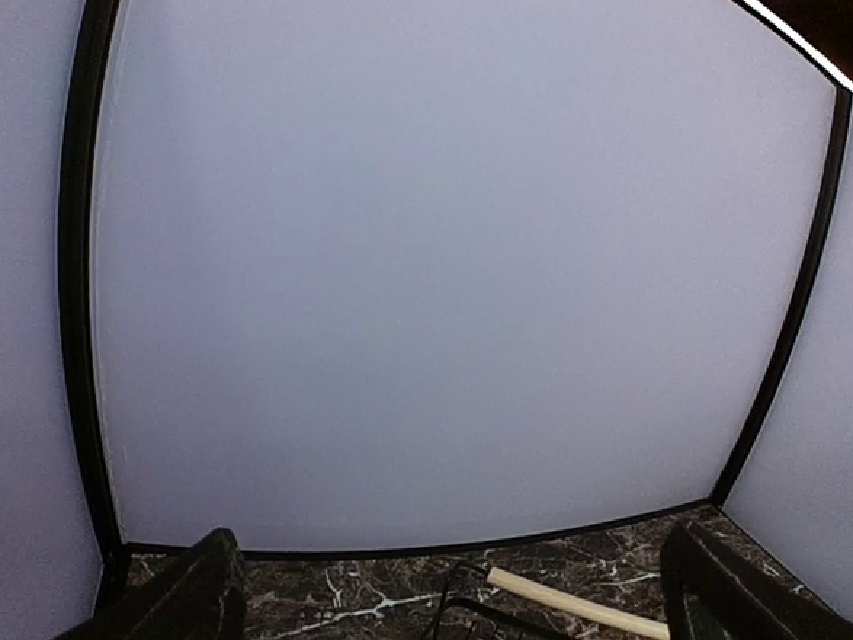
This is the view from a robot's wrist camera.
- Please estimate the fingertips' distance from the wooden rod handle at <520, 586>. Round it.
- 41 cm.
